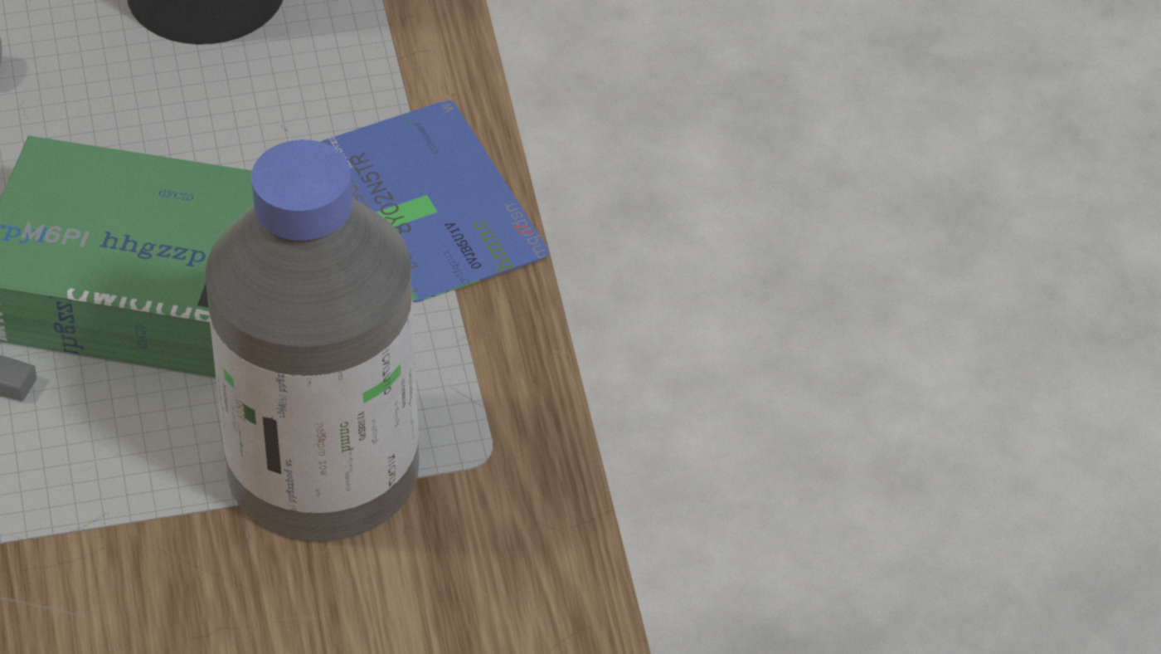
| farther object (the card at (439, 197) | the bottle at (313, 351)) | card |
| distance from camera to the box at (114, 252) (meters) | 1.17 |
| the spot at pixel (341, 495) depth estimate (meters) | 1.11 |
